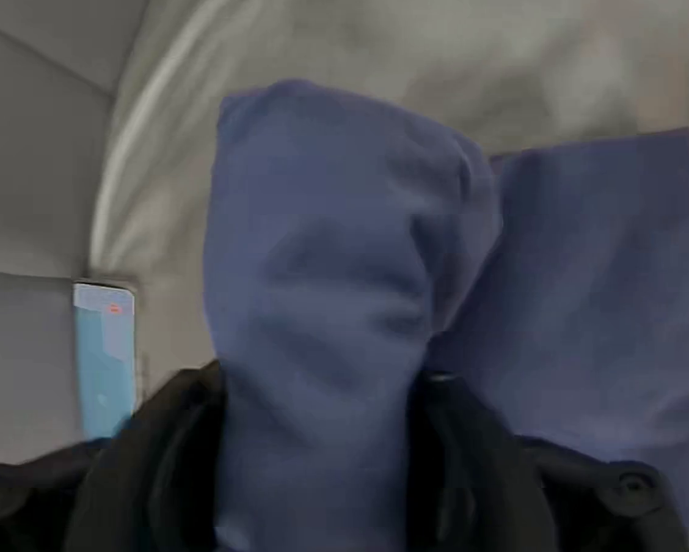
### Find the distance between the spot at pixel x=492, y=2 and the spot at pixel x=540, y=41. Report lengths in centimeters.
3.1 cm

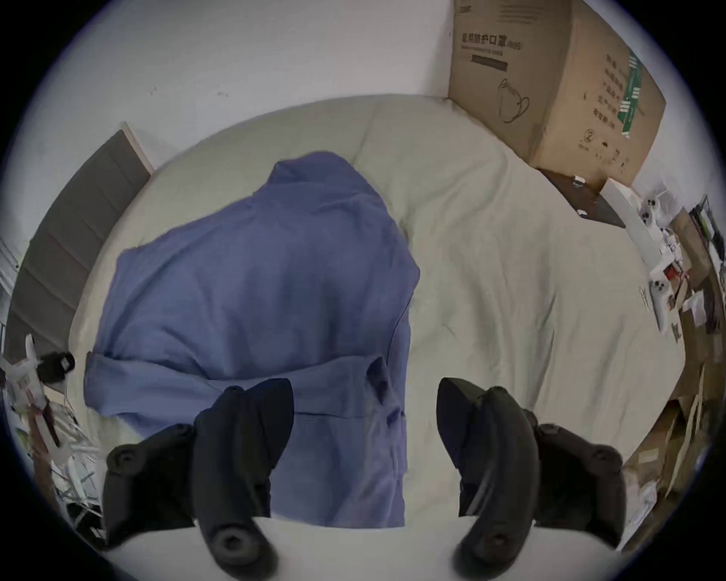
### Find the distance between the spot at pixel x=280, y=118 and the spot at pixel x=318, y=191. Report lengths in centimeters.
57.3 cm

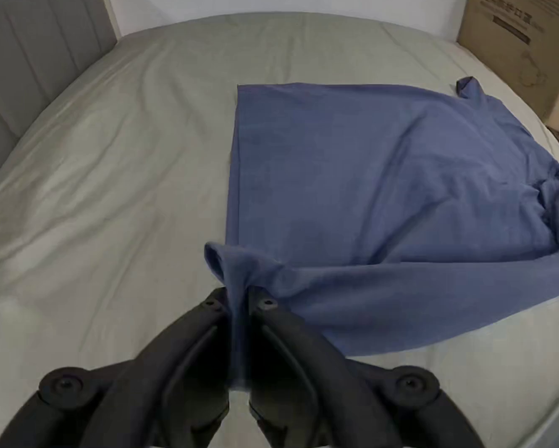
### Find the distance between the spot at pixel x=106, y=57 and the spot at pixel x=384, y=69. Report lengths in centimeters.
77.6 cm

